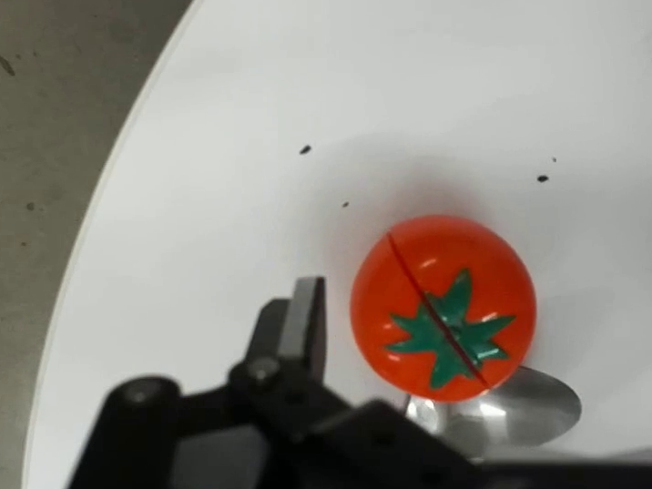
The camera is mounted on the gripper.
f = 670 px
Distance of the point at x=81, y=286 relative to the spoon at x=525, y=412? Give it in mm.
159 millimeters
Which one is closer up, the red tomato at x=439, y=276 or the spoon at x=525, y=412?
The red tomato
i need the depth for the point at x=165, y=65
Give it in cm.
21.6 centimeters
